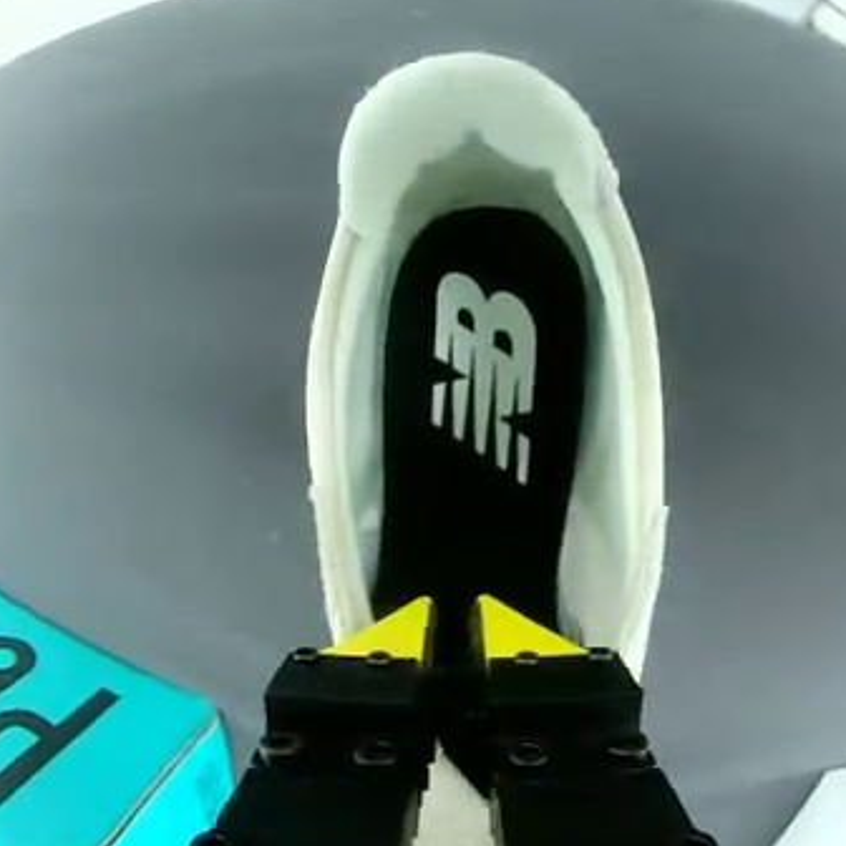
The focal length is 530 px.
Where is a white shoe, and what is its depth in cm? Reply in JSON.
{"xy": [484, 353], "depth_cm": 15.0}
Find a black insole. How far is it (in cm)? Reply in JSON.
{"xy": [489, 298], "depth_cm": 14.6}
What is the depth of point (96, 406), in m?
0.218
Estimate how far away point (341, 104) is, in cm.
19.2
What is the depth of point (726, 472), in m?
0.186
